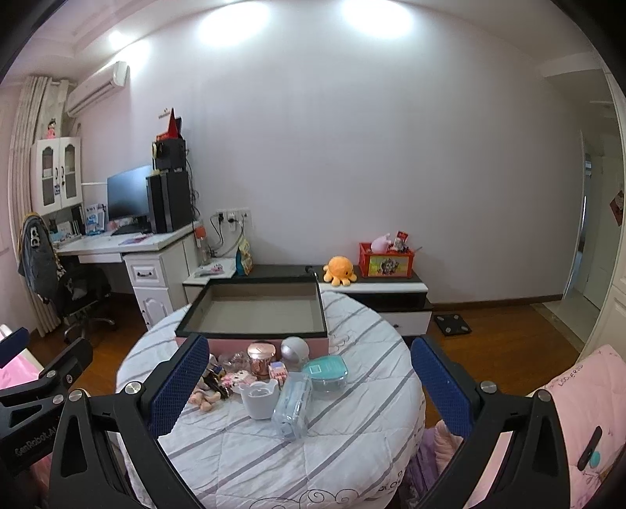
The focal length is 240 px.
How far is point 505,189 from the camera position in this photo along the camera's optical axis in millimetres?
1370

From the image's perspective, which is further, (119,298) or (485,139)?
(119,298)

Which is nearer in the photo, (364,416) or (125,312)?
(364,416)

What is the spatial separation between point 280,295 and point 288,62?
1.53 m

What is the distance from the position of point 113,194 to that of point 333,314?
6.112ft

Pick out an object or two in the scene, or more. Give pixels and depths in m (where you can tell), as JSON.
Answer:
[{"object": "white cup", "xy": [259, 399], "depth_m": 0.279}, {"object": "orange plush", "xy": [339, 269], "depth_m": 1.345}, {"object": "round table", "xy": [352, 423], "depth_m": 0.276}, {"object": "pink quilt", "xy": [567, 415]}, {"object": "pink box", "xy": [254, 309], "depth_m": 0.552}, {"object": "red crate", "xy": [385, 260], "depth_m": 1.399}]

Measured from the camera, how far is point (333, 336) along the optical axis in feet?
1.52

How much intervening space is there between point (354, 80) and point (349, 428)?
1.73m

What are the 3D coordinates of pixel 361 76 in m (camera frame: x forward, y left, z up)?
(1.185, -0.345, 1.252)

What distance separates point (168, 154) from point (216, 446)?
1.47m

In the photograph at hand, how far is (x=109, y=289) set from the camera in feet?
4.67

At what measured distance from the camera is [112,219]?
4.582ft

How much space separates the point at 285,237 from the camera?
158.9cm

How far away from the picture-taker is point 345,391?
1.096ft

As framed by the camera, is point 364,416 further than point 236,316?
No

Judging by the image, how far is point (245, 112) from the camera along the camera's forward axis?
4.258 feet

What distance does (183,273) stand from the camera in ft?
4.39

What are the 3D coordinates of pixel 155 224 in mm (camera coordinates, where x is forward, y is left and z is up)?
(1228, 919, 261)
